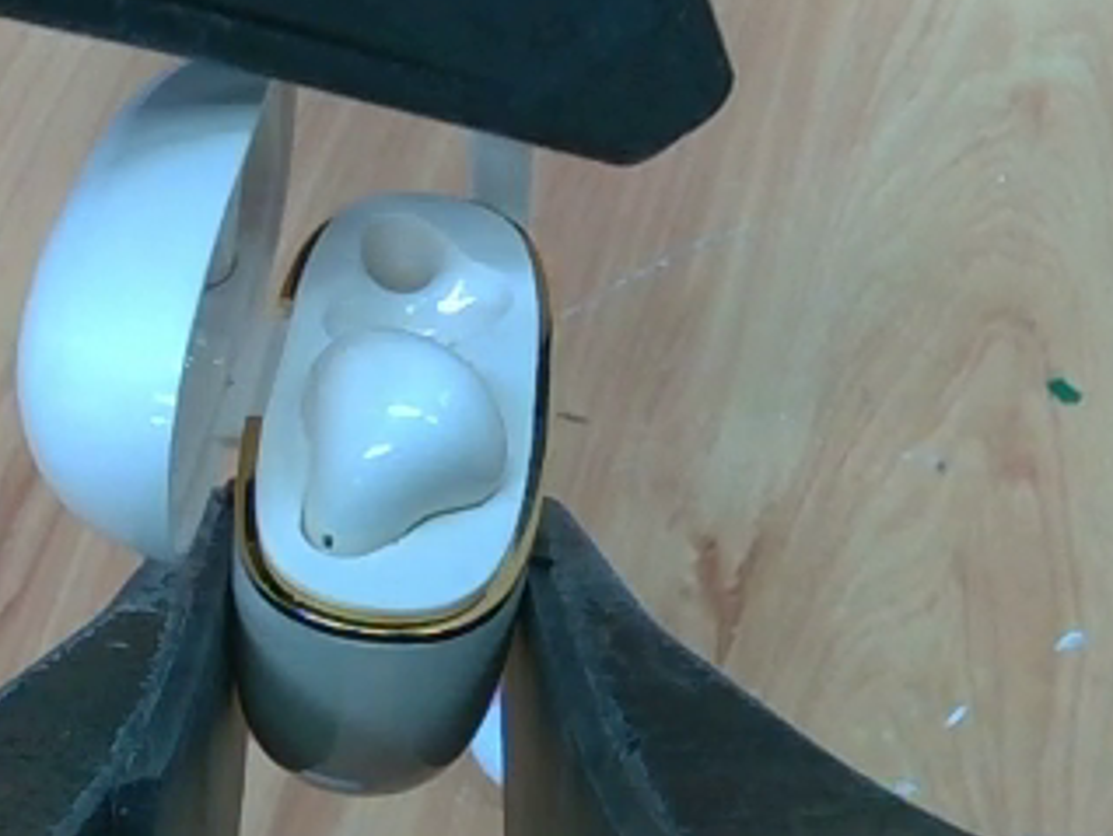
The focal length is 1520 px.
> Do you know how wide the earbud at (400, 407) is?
~1.4 cm
